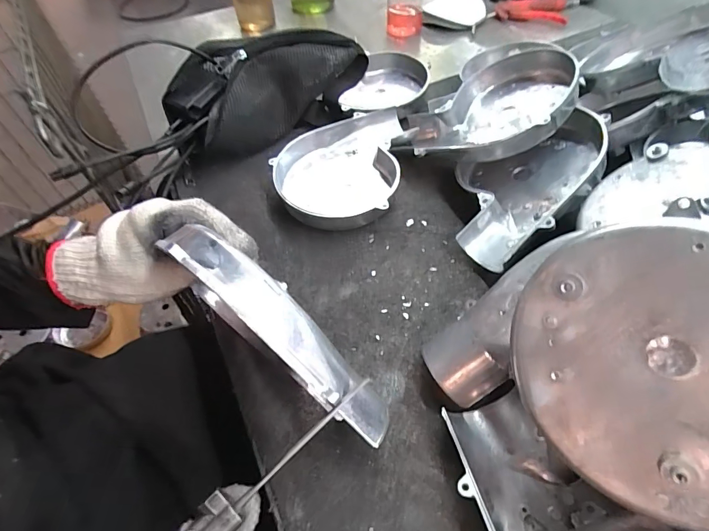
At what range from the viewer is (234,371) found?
1.149 ft

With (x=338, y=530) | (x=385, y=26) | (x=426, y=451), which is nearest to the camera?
(x=338, y=530)

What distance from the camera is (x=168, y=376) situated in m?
0.446

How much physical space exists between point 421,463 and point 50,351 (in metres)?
0.448

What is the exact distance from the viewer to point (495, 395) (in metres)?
0.312

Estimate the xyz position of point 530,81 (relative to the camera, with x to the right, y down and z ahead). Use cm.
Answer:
(20.5, -21.5, 47.1)

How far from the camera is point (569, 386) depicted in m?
0.212

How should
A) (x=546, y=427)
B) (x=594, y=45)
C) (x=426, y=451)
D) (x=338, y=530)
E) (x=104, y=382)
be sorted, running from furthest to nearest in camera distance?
(x=594, y=45) > (x=104, y=382) > (x=426, y=451) > (x=338, y=530) > (x=546, y=427)

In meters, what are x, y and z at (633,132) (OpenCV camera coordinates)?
(0.285, -0.136, 0.413)

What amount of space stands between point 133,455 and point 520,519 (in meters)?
0.326

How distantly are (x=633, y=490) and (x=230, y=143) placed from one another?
19.72 inches

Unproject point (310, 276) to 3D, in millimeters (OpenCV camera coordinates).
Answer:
(-45, 11, 415)

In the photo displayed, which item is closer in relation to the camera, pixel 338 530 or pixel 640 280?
pixel 640 280

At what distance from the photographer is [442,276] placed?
1.314 feet

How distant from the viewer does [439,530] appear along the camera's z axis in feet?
0.900

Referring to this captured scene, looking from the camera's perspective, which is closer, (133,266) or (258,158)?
(133,266)

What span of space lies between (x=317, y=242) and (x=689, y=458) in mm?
337

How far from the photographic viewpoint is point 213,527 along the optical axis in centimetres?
21.2

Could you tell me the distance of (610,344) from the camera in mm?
200

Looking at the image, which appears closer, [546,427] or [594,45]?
[546,427]

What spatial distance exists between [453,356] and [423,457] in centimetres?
7.8

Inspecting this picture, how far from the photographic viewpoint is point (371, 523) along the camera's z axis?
278 mm

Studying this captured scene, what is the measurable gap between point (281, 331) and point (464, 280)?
218 millimetres
